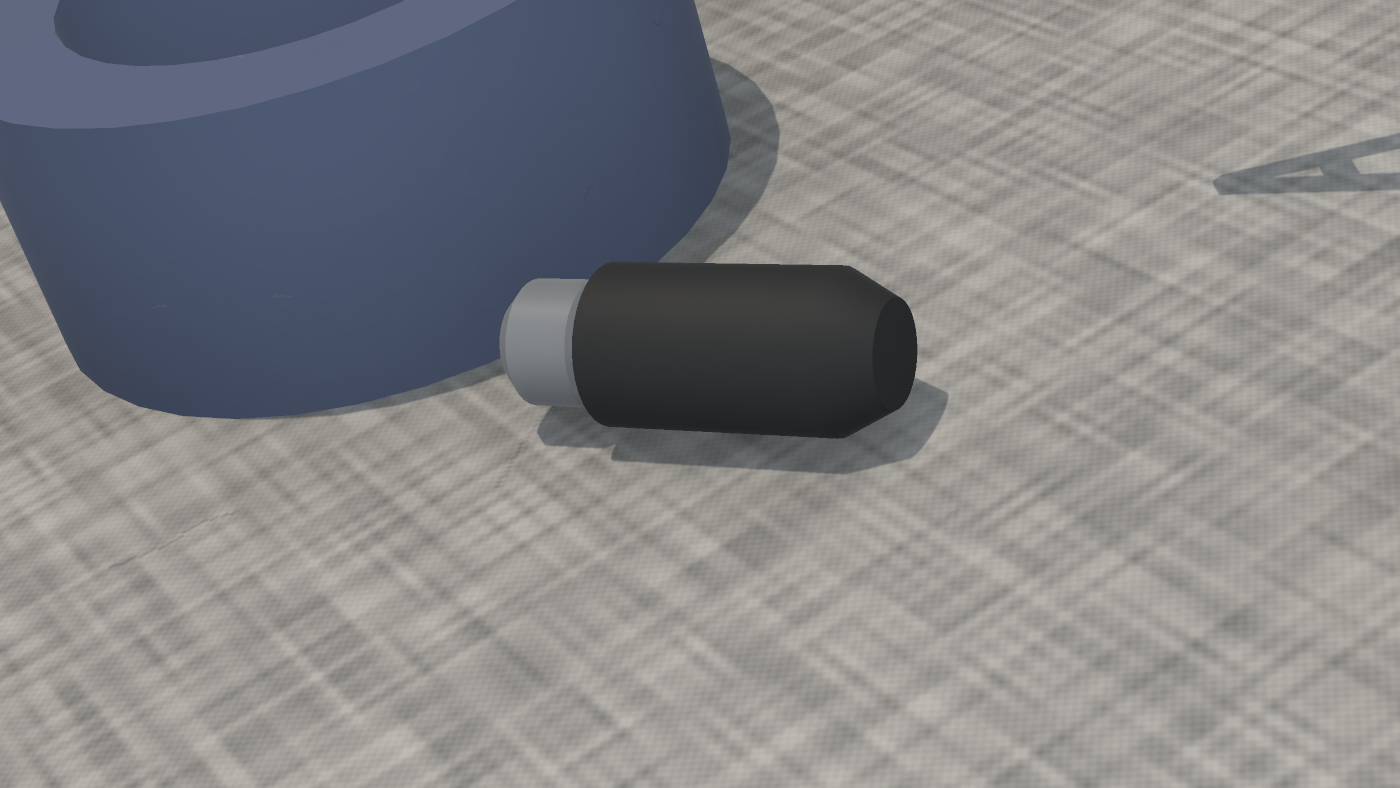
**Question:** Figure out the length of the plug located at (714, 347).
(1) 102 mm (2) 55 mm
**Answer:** (2)

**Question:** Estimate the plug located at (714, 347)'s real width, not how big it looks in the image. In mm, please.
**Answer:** 21 mm.

